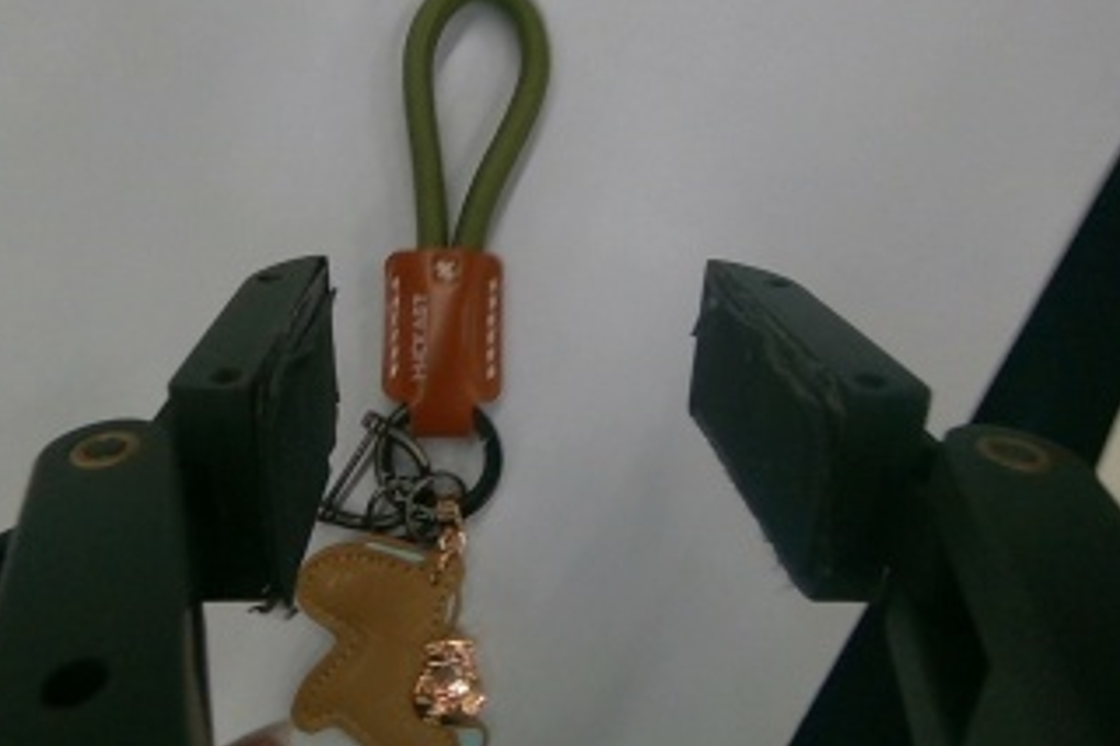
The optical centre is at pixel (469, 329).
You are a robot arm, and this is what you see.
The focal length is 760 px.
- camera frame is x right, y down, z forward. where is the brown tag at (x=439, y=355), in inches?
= (-0.2, 0.2, 6.2)
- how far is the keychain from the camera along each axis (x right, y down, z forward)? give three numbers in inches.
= (-0.6, 3.0, 6.3)
